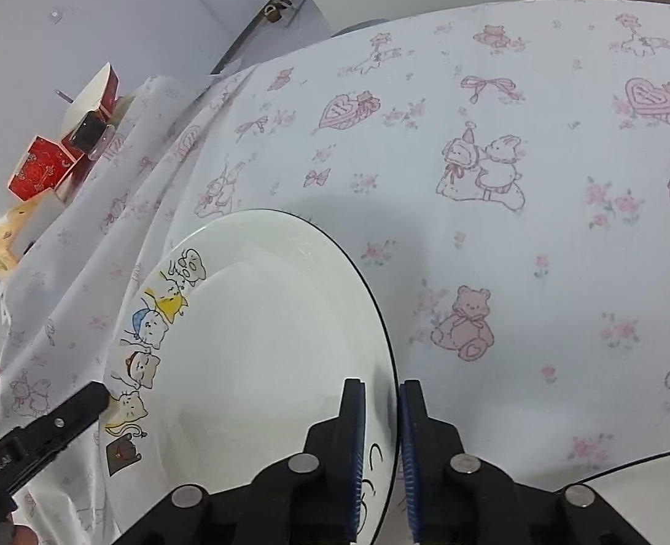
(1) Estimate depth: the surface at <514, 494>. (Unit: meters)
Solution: Approx. 0.061 meters.
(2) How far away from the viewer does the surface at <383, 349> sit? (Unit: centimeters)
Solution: Approx. 12.9 centimeters.
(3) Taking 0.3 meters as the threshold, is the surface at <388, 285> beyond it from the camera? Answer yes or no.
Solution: No.
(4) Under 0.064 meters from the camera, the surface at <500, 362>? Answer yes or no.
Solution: No.
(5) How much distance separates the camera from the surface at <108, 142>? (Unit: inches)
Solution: Approx. 12.3 inches.
